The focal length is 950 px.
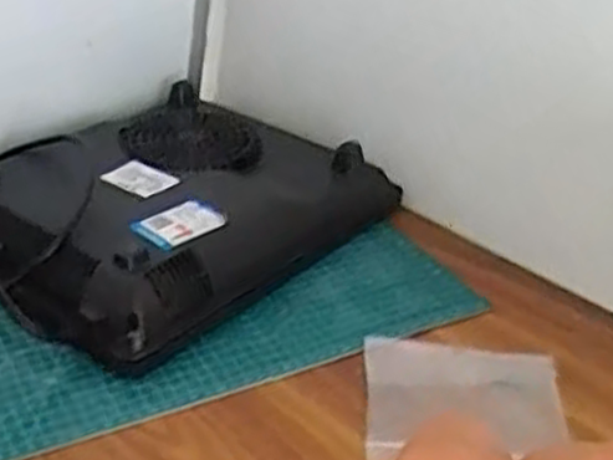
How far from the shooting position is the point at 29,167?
0.79 meters

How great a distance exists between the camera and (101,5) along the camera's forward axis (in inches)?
35.14

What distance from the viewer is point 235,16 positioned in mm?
965

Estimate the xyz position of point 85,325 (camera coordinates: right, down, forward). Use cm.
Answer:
(-15.5, 6.7, 66.1)

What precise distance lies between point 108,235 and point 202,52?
1.003ft

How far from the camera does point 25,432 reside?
1.962 feet

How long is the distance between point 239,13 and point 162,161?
0.22 meters

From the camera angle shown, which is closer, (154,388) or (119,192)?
(154,388)

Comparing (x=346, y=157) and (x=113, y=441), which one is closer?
(x=113, y=441)

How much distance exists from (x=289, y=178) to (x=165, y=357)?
0.797 ft

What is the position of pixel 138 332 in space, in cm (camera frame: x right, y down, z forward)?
(-11.6, 7.1, 65.7)

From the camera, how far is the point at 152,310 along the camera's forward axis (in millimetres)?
681

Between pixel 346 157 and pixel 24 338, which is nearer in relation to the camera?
pixel 24 338

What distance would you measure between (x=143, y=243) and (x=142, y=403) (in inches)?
4.87

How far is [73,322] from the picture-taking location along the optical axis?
663 mm

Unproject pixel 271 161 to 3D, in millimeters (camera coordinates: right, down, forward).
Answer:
(-31, -61, 834)

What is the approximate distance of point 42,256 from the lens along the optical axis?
0.68 metres

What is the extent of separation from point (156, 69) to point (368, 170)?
27.3cm

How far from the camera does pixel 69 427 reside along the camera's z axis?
0.61m

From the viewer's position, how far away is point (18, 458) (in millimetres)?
579

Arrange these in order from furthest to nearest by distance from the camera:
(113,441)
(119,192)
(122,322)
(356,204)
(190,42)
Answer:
(190,42), (356,204), (119,192), (122,322), (113,441)

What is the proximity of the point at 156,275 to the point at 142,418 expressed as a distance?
112 mm

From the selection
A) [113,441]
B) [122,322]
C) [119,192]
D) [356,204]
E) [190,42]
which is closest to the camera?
[113,441]
